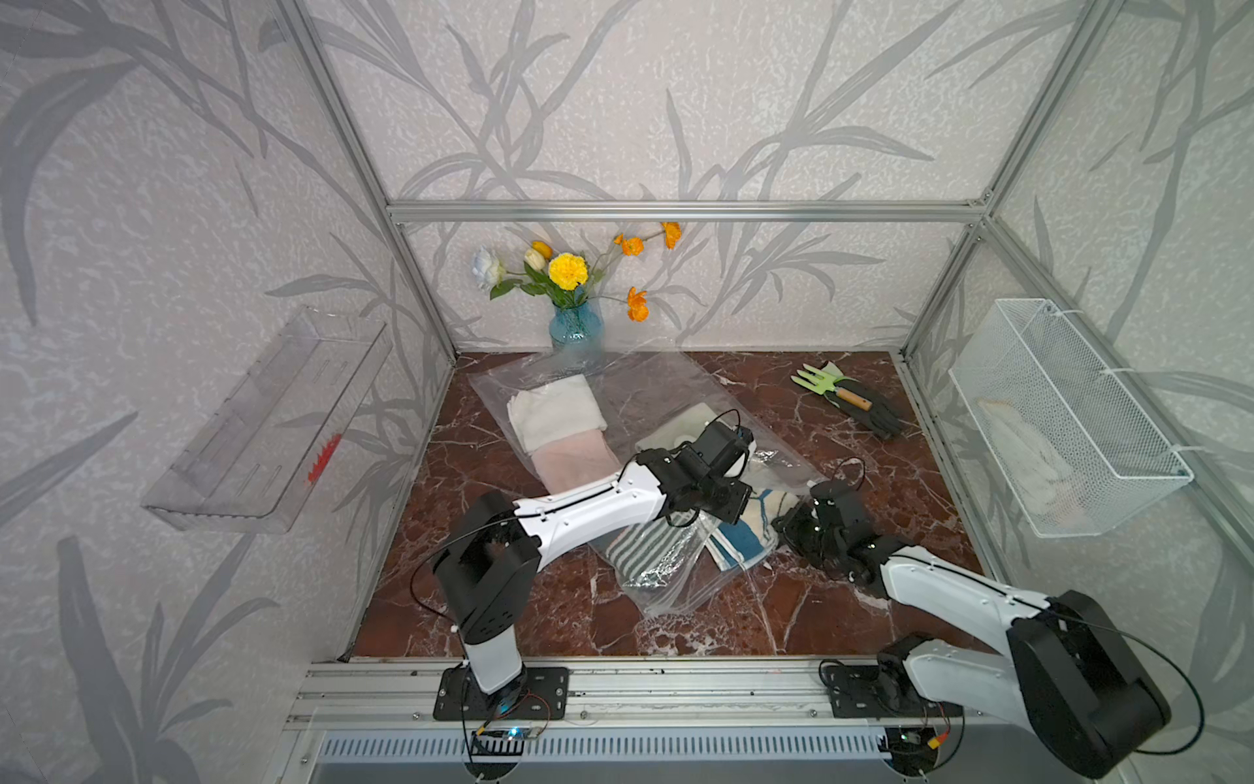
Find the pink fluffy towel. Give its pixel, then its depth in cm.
(577, 459), 100.6 cm
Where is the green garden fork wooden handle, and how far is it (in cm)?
(844, 395), 111.9 cm
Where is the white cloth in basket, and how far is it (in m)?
(1049, 487), 0.739 m
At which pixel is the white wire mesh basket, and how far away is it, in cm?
(1092, 463), 61.0 cm
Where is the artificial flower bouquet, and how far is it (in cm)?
(565, 279), 92.2 cm
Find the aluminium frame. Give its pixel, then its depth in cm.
(984, 220), 95.6 cm
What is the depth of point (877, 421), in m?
1.073
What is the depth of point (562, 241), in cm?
103.4
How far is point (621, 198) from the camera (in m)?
0.964
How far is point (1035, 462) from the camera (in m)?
0.769
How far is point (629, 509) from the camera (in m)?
0.550
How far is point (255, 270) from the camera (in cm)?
68.1
